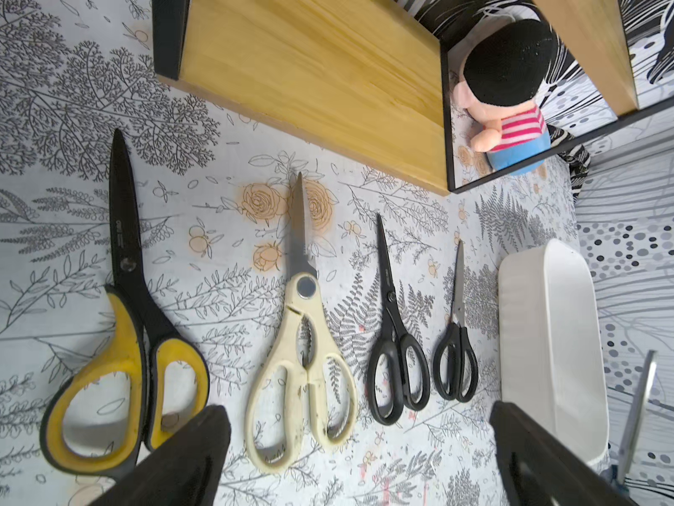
Find the real distance, not the image one, between the spot at (415,290) and the spot at (105,226).
24.9 cm
From where this photo was taken, how far away is the spot at (105,226)?
16.5 cm
What's the spatial distance between the spot at (396,144) and the spot at (248,418)?
25.7 cm
Camera-to-spot at (415,290) range?
29.1 cm
